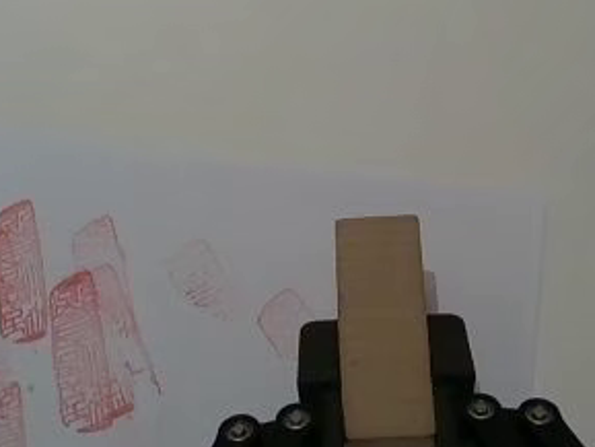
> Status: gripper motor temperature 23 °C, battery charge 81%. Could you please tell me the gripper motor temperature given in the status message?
It is 23 °C.
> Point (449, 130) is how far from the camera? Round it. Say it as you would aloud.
twenty-two centimetres
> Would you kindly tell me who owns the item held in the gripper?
I'm sorry, but I can't tell who owns it from the photo.
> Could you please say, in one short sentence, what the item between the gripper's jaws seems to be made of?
It seems to be made of wood.
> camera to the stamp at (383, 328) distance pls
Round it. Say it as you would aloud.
seventeen centimetres
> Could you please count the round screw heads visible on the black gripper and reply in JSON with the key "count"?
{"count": 4}
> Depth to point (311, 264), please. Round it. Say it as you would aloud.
twenty-one centimetres
